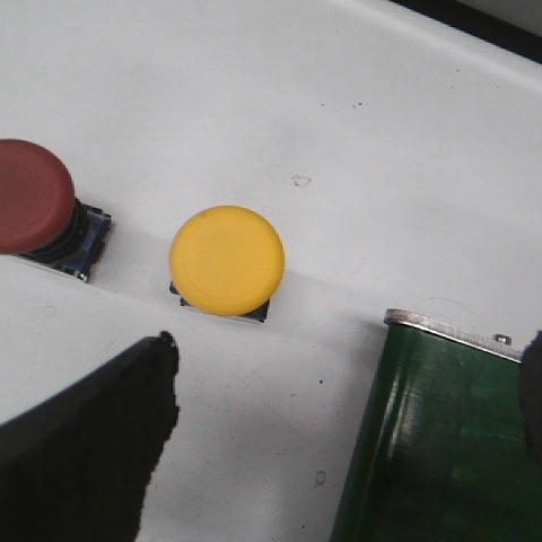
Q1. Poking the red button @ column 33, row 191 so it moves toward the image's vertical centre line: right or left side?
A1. left

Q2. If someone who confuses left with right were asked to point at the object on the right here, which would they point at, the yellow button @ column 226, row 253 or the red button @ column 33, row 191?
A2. the red button

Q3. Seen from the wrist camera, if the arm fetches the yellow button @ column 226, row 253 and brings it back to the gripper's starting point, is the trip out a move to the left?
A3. yes

